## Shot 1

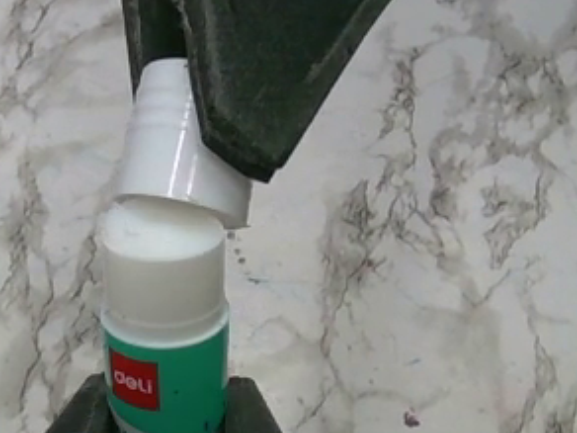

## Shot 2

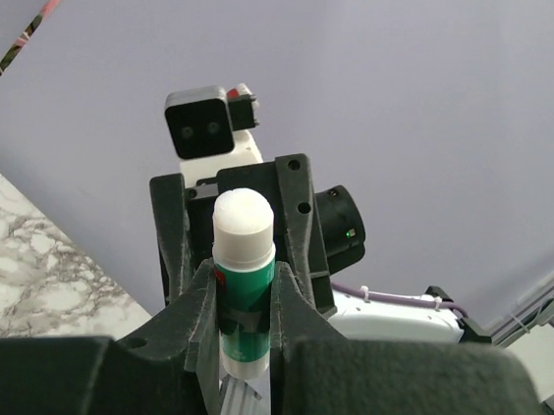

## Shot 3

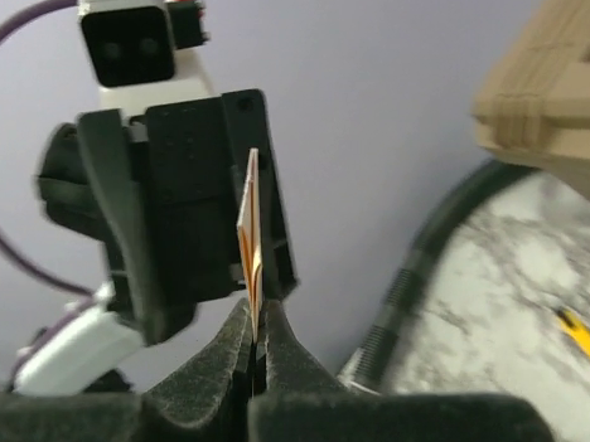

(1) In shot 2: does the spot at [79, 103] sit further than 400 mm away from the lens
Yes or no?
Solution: yes
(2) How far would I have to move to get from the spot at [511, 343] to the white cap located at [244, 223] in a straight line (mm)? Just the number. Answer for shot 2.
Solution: 850
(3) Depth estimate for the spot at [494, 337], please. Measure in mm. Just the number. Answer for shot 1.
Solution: 463
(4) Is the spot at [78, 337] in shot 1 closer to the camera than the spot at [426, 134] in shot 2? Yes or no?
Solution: yes
